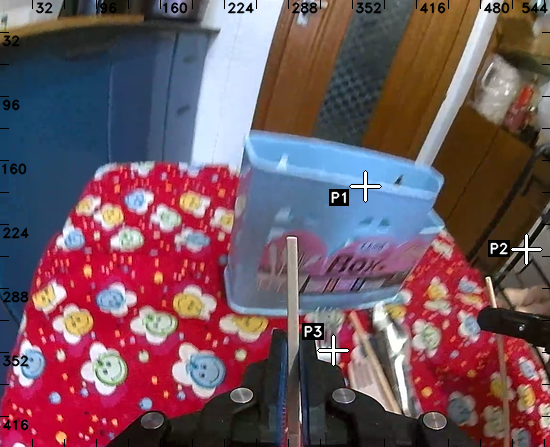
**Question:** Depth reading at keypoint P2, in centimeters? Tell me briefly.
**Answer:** 53.1 cm from the camera.

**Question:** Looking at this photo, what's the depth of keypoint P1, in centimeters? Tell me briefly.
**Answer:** Roughly 18.7 cm.

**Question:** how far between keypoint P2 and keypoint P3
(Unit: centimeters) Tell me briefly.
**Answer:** Looks like 67.1 cm.

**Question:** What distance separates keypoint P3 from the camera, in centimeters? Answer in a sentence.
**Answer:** It's 22.0 cm away.

